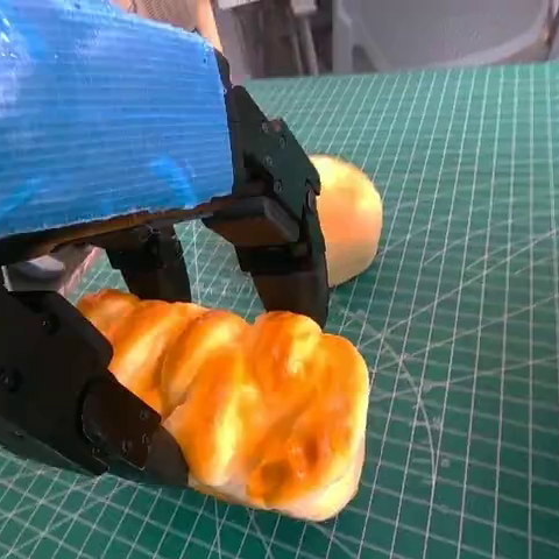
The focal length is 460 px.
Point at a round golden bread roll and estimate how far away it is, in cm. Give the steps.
Pixel: (349, 200)
Opposite edges: (343, 161), (359, 273)
Size in the image = √((359 − 343)² + (273 − 161)²) = 113 px
True size ≈ 5.7 cm
Distance from the camera = focal length × true size ÷ size in the image = 460 × 5.7 ÷ 113 = 23.2 cm
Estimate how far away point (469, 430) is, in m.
0.17
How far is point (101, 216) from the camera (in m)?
0.06
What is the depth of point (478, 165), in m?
0.28
